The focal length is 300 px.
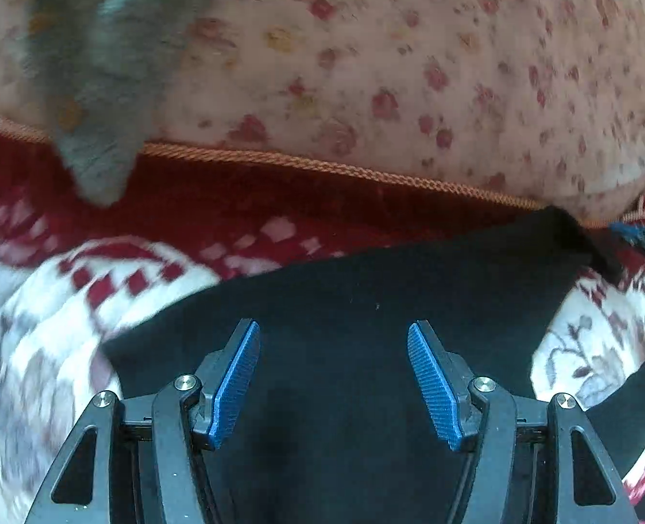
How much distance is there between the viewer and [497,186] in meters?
0.28

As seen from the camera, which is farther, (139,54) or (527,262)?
(527,262)

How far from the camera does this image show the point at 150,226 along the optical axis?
0.21 m

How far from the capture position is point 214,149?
22.1cm

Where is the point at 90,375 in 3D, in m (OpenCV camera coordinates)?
(-0.154, 0.075, 0.142)

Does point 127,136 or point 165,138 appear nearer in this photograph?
point 127,136

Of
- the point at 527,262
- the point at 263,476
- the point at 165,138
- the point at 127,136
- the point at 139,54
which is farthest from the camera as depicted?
the point at 527,262

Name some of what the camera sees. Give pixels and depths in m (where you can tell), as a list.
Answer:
- big floral pillow (434,61): 0.205 m
- grey knit garment (95,51)
- black pants (385,288): 0.197 m

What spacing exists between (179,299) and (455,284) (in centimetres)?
19.8

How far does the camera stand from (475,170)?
0.27 m

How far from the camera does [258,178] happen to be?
0.23m

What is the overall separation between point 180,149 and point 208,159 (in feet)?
0.08

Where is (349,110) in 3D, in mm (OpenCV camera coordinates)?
(22, -124, 222)

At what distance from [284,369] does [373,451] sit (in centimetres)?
6.8

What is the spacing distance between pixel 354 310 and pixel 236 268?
0.09 m

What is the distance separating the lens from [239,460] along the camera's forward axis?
12.5 centimetres

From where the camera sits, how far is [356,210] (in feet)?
0.84

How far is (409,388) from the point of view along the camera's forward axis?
15.8 centimetres
